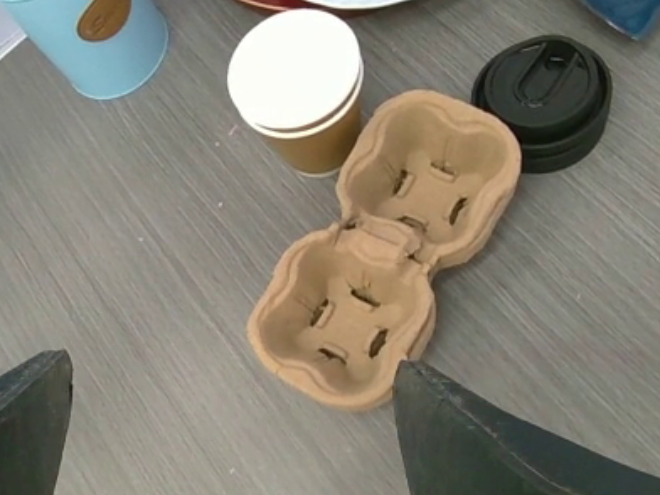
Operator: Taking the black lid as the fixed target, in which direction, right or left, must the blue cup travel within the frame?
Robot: right
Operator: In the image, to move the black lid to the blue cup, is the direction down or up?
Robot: up
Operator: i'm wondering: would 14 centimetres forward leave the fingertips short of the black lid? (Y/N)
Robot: Y
